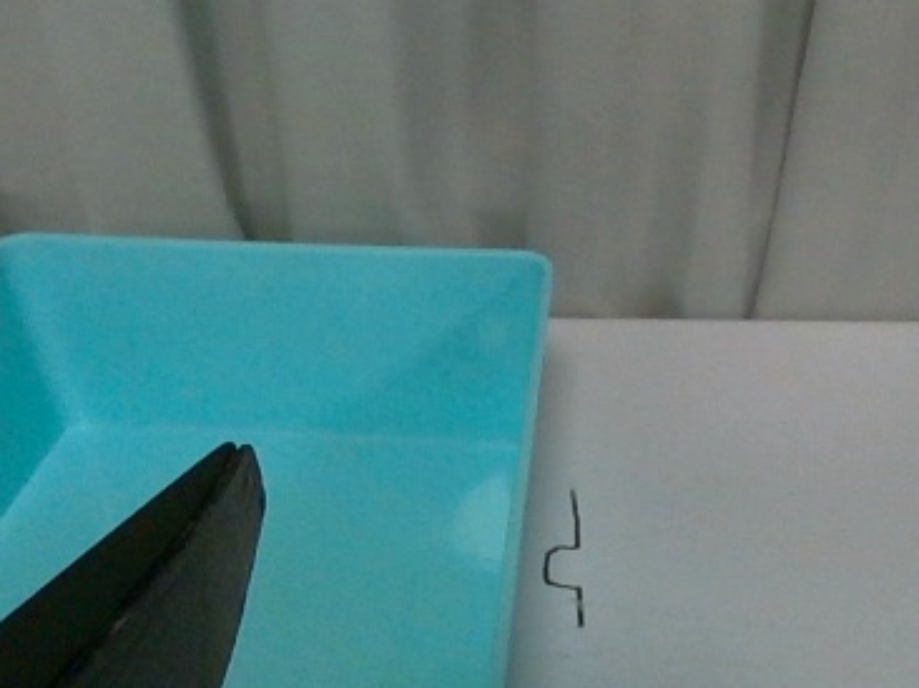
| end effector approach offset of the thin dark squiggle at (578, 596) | 19.7cm |
